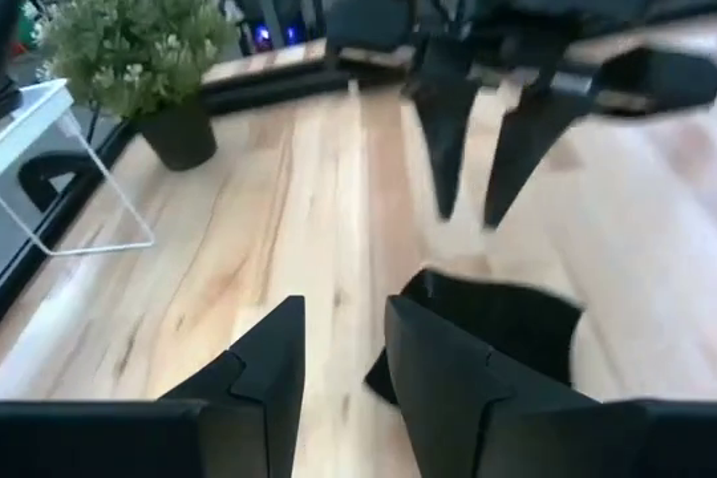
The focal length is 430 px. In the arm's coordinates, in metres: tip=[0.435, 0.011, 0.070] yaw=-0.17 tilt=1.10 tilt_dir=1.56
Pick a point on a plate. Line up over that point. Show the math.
Plate: pixel (505, 332)
Spot straight below the gripper: (416, 461)
Error right in the picture: about 0.059 m
Error up in the picture: about 0.063 m
Picture right, in the arm's axes = (cos(yaw), sin(yaw)) = (cos(-0.17), sin(-0.17)) = (0.986, -0.169)
Picture up, in the arm's axes = (-sin(yaw), cos(yaw)) = (0.169, 0.986)
Move = error right * picture right + error up * picture up = 0.059 * (0.986, -0.169) + 0.063 * (0.169, 0.986) = (0.069, 0.052) m
Target = tip + move = (0.435, 0.011) + (0.069, 0.052) = (0.504, 0.063) m
Distance to move = sqrt(0.069^2 + 0.052^2) = 0.086 m
Lined up before moving (within 0.02 m)? 0.086 >= 0.02, so no
